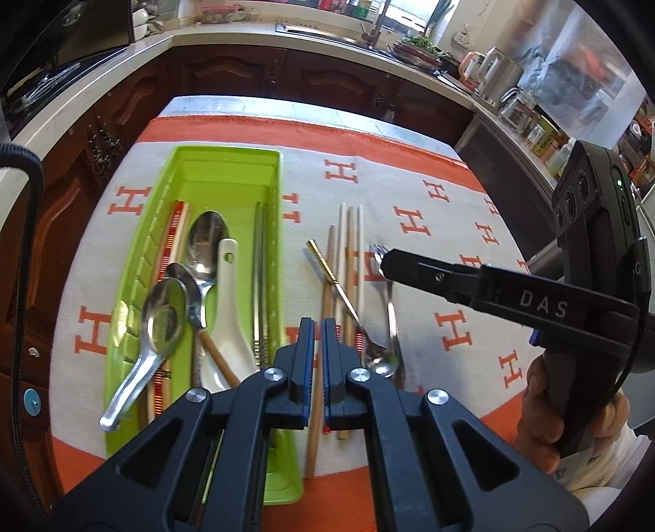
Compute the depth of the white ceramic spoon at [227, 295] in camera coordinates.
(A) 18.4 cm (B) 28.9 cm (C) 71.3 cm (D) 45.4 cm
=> A
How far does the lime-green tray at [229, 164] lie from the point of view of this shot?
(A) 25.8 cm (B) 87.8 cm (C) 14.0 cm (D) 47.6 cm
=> A
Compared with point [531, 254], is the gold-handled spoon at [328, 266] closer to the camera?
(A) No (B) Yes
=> B
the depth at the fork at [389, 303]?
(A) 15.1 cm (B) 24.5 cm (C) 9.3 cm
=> B
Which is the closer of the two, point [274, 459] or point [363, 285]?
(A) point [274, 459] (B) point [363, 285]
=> A
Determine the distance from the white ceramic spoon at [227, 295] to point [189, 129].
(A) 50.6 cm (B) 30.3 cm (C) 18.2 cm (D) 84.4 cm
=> B
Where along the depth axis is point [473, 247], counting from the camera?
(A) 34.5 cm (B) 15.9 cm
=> A
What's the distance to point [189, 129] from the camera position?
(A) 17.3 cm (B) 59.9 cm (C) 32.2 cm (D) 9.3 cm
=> C
